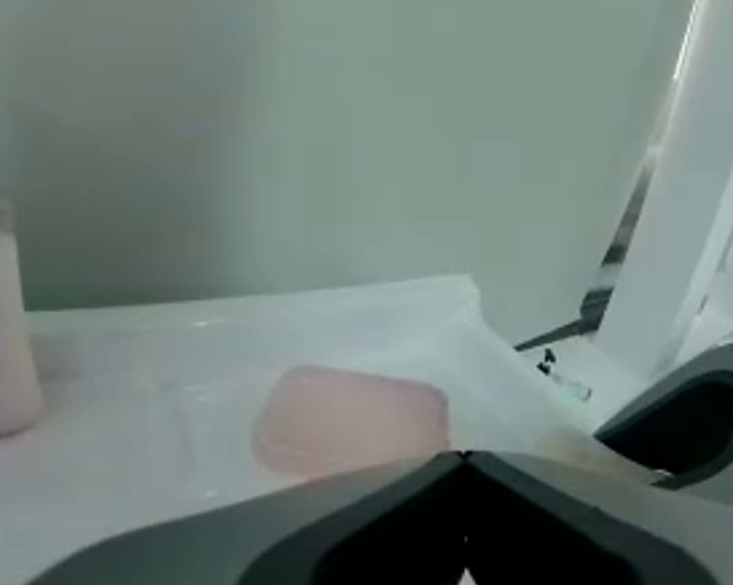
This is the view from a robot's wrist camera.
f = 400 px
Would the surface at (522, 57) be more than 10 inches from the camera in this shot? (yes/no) Yes
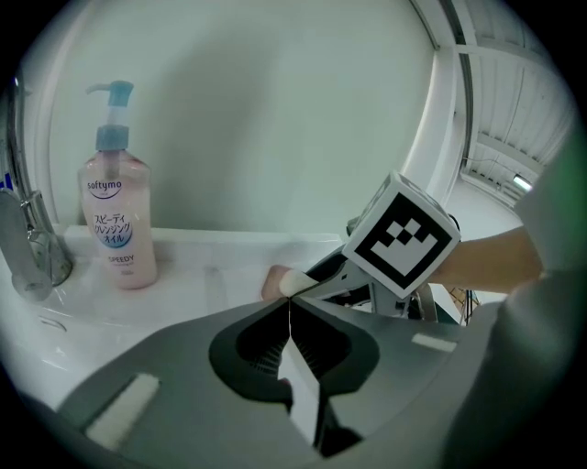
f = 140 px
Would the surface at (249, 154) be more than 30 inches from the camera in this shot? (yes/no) No
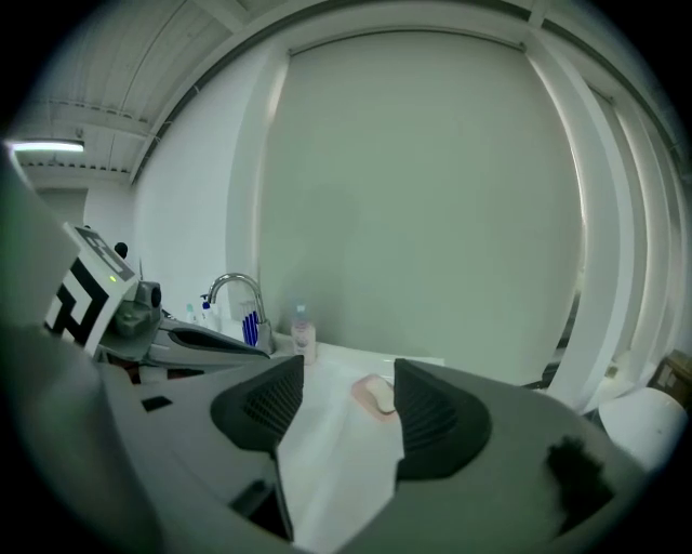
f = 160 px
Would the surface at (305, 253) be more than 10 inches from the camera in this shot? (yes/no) Yes
